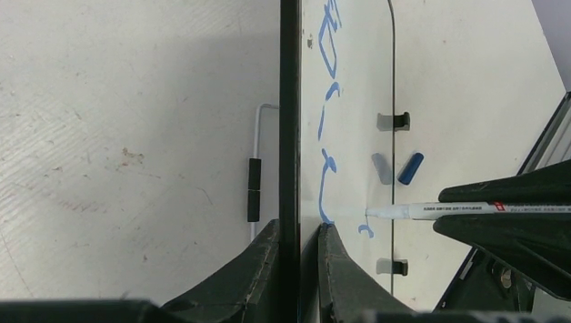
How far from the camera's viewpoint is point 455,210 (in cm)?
19.8

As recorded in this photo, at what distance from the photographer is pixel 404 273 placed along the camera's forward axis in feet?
1.322

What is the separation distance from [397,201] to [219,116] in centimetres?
21.3

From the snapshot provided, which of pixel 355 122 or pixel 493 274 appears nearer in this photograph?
pixel 355 122

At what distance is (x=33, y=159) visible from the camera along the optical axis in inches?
10.35

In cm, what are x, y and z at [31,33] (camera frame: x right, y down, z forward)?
(-16.1, -8.1, 26.6)

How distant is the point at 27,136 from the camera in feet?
0.860

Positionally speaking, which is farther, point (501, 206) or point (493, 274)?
point (493, 274)

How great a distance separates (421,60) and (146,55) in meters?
0.297

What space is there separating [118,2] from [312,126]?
0.229 m

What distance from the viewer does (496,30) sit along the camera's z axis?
1.708 feet

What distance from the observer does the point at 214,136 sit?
12.68 inches

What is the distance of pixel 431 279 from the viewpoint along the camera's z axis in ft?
1.459

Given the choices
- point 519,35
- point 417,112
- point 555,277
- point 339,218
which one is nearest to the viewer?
point 339,218

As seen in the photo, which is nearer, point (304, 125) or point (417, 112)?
point (304, 125)

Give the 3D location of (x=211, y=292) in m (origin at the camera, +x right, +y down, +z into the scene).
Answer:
(-0.015, 0.027, 0.082)

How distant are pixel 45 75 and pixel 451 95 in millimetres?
410

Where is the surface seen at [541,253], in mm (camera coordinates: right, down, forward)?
(123, 44, 177)

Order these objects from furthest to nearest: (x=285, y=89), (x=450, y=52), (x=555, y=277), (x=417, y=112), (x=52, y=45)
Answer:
(x=450, y=52), (x=417, y=112), (x=52, y=45), (x=555, y=277), (x=285, y=89)

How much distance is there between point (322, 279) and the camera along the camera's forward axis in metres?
0.089

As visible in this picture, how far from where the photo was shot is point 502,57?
0.526 m

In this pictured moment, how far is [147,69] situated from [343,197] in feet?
0.639

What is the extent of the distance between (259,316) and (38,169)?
0.240m
